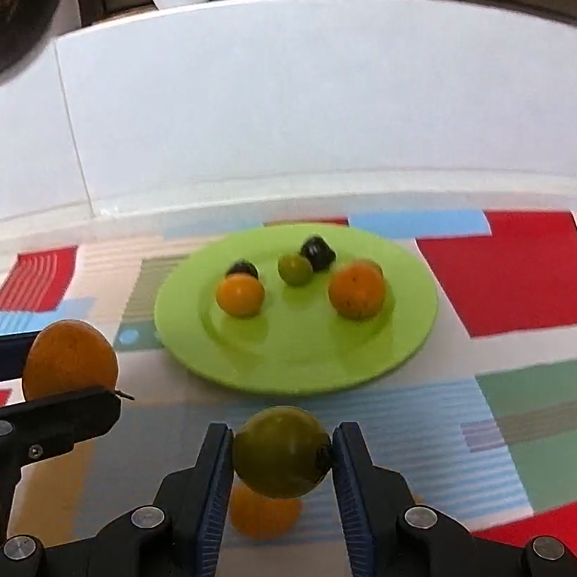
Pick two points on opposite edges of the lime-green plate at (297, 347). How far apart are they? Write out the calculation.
Real span ≈ 21.4 cm
Edge pixels: (154, 309), (436, 309)
Span in the image = 436 - 154 = 282 px
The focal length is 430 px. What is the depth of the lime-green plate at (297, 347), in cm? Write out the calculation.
Distance = focal length * real span / span in the image = 430 * 21.4 / 282 = 32.6 cm
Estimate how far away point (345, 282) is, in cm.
31.1
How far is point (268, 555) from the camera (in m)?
0.192
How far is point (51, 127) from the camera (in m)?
0.372
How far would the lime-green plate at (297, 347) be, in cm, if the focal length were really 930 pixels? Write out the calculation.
Distance = focal length * real span / span in the image = 930 * 21.4 / 282 = 70.6 cm
